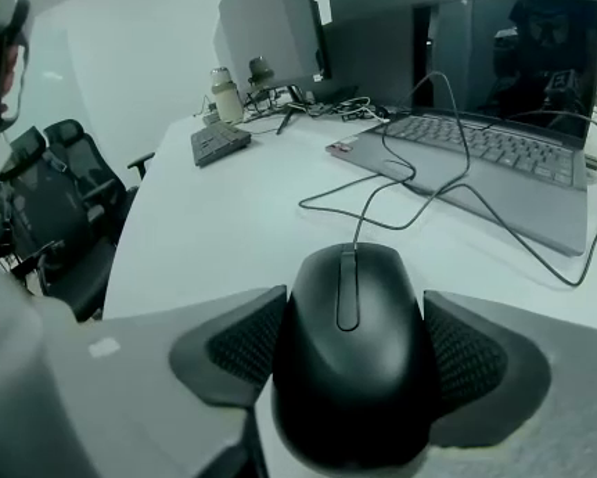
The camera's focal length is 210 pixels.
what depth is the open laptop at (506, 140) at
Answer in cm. Approximately 15.9 cm
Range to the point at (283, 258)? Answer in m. Approximately 0.164 m
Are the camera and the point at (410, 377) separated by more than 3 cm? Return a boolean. True
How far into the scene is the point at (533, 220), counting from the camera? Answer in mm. Approximately 92 mm
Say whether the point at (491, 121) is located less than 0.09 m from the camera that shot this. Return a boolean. False
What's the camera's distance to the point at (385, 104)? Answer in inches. Approximately 15.2 in
